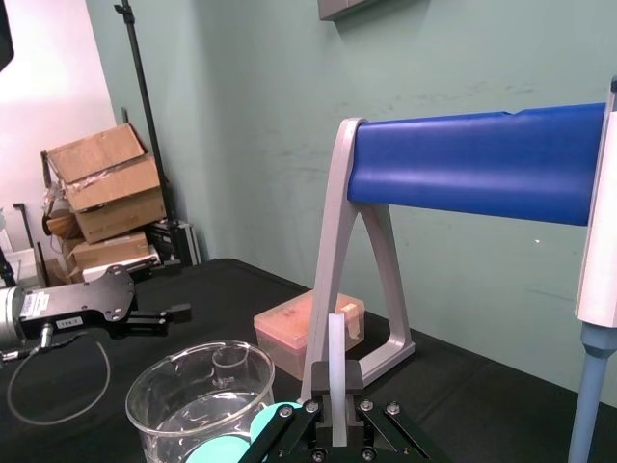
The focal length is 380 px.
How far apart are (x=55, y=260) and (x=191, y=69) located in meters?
1.576

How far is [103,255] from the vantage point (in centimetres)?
163.0

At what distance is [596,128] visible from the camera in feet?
0.672

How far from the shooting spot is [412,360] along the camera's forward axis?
44.0 cm

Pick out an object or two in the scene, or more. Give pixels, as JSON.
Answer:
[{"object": "rod", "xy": [335, 347]}]

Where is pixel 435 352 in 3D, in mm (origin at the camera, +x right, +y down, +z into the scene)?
(146, 137, 451)

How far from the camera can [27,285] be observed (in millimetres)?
1097

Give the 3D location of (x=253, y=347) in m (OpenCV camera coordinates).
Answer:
(-0.045, 0.083, 0.285)

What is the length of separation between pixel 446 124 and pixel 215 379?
260 mm

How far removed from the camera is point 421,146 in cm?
28.6

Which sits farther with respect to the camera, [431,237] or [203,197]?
[203,197]

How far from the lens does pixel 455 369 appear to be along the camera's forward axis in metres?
0.416

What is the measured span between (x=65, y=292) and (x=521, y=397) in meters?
0.461

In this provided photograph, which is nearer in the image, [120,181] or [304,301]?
[304,301]

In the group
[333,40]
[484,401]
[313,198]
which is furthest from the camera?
[313,198]

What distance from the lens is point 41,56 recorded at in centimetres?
210.2

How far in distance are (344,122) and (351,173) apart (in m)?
0.047

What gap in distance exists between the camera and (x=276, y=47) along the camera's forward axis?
3.220 ft
